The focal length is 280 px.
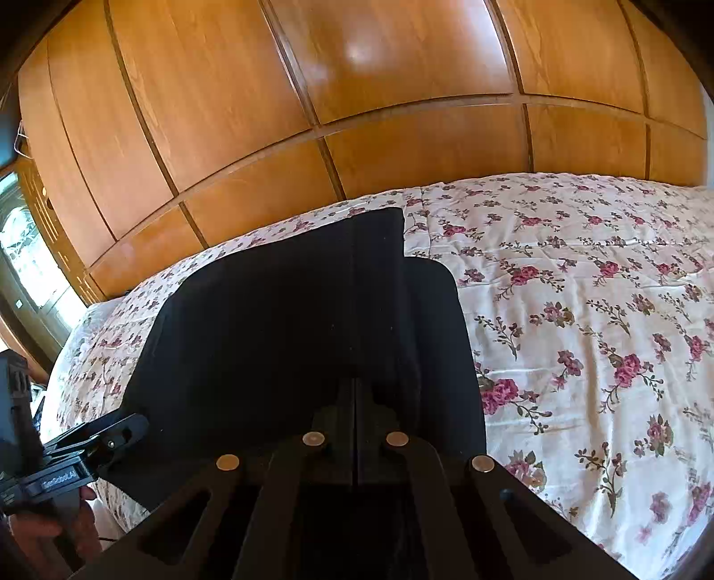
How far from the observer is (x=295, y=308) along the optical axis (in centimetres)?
16.1

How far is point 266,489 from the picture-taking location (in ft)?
0.17

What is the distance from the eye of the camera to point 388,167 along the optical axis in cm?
47.2

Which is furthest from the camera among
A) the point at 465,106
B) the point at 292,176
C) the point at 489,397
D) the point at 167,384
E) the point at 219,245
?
the point at 219,245

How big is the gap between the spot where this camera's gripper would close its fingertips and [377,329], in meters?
0.03

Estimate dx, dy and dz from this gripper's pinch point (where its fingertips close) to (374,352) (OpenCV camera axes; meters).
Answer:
(0.009, -0.016, 0.005)

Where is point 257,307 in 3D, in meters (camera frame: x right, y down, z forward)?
(-0.064, -0.002, 0.174)

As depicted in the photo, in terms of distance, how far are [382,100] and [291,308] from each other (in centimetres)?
44.1

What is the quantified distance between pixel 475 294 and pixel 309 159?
0.42m

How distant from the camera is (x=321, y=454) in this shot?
2.79 inches

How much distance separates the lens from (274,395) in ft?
0.47

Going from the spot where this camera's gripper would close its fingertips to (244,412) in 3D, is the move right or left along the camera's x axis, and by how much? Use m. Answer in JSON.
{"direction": "left", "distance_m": 0.065}

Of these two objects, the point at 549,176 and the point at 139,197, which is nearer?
the point at 549,176

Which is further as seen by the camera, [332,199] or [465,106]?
[332,199]

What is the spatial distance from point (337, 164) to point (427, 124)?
19.0 centimetres

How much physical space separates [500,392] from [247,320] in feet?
0.56

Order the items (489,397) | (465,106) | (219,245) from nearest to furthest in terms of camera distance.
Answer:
1. (489,397)
2. (465,106)
3. (219,245)

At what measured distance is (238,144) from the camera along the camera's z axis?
1.496 feet

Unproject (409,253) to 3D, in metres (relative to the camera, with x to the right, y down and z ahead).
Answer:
(0.060, -0.062, 0.292)

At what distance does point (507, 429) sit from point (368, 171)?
488 millimetres

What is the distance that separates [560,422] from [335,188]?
20.72 inches

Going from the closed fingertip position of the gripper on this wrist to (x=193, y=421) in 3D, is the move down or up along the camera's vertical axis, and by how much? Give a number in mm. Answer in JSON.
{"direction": "down", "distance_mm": 38}

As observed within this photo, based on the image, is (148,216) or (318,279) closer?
(318,279)

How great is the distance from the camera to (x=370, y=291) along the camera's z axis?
14.7cm

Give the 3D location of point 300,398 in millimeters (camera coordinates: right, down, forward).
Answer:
(-28, 46, 136)

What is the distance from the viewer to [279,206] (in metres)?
0.55

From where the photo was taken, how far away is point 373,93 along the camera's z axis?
375 millimetres
